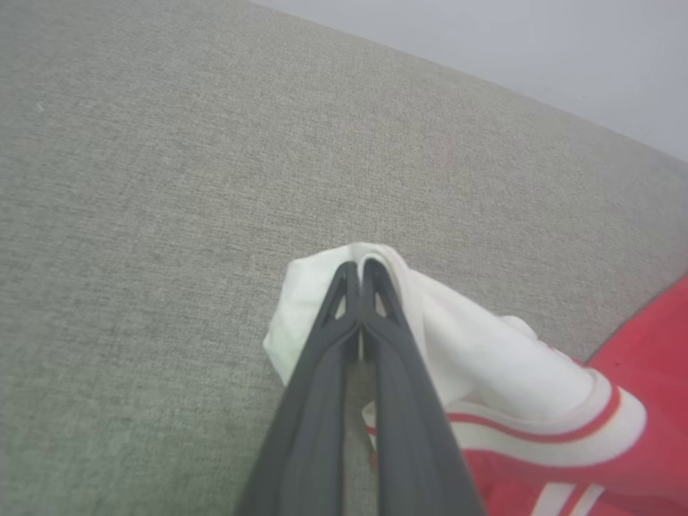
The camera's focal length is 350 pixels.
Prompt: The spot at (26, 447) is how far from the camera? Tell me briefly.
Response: Somewhere near 10.8 cm.

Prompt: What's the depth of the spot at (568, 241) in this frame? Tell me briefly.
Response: 21.6 cm from the camera.

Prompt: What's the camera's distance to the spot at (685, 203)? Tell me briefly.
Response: About 30.3 cm from the camera.

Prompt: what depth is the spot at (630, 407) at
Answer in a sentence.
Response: The depth is 9.3 cm.

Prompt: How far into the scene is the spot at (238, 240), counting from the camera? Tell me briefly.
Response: About 15.9 cm from the camera.

